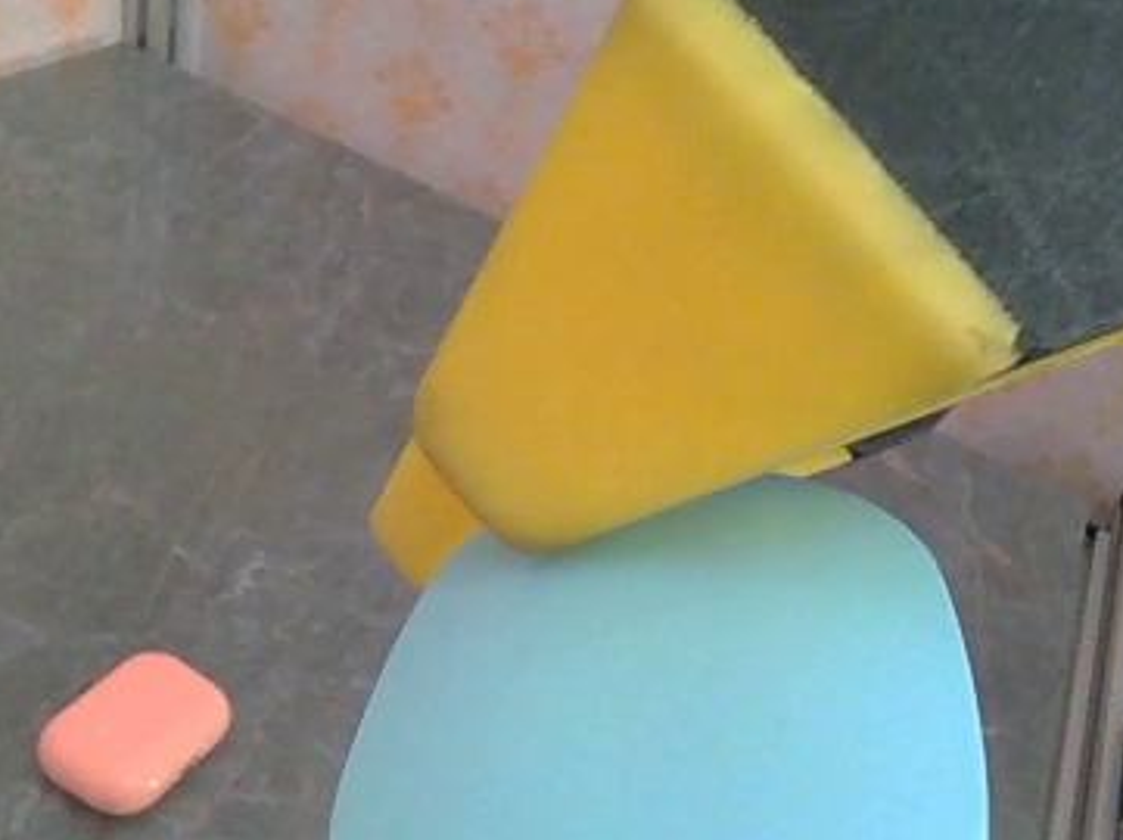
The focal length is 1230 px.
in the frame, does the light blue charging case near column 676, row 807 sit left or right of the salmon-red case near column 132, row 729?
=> right
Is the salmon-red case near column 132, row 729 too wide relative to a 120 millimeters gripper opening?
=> no
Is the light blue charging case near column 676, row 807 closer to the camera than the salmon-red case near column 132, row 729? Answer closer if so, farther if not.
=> closer
